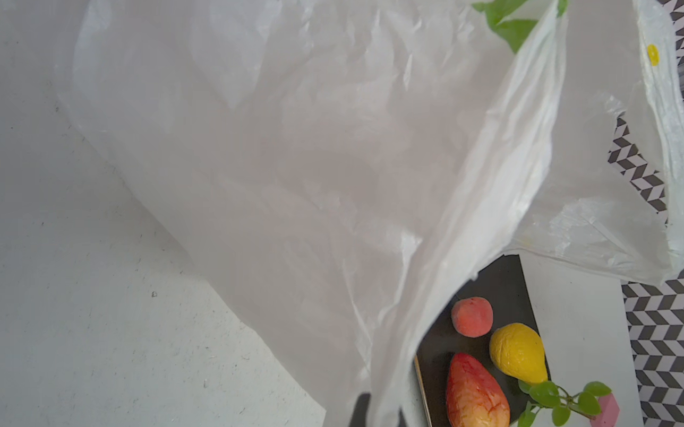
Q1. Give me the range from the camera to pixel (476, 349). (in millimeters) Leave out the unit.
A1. 393

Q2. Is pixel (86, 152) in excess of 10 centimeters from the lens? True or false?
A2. true

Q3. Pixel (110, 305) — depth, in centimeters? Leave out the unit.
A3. 23.7

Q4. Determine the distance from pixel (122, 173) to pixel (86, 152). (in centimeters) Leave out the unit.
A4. 2.4

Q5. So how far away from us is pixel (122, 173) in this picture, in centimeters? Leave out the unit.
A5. 25.5

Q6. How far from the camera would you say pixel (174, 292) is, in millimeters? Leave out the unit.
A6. 259

